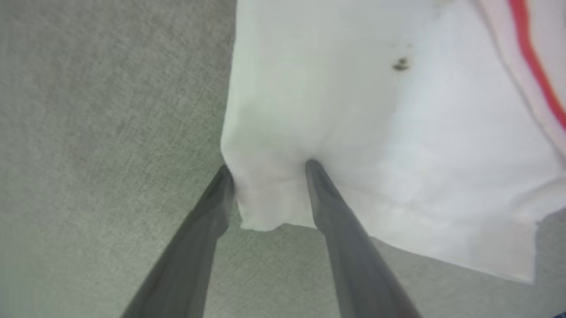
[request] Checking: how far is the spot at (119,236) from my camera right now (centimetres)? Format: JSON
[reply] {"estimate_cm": 12.4}
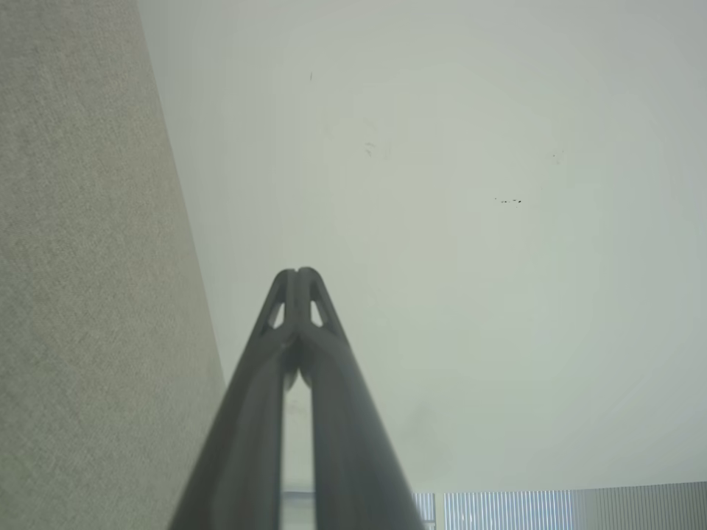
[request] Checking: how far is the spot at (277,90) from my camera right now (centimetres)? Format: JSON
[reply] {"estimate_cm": 48.0}
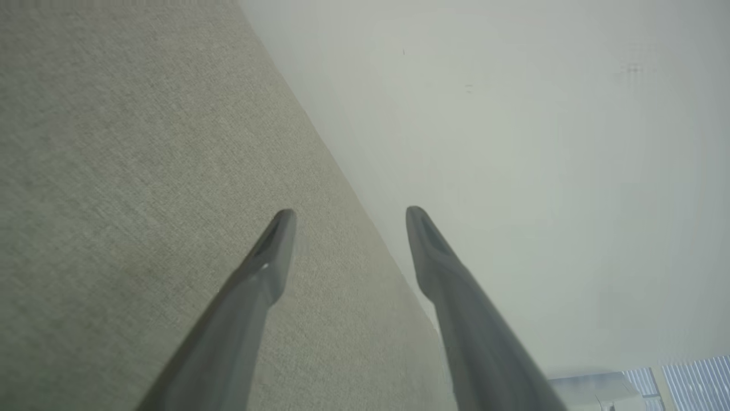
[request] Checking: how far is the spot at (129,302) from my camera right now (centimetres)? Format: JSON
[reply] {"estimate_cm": 13.9}
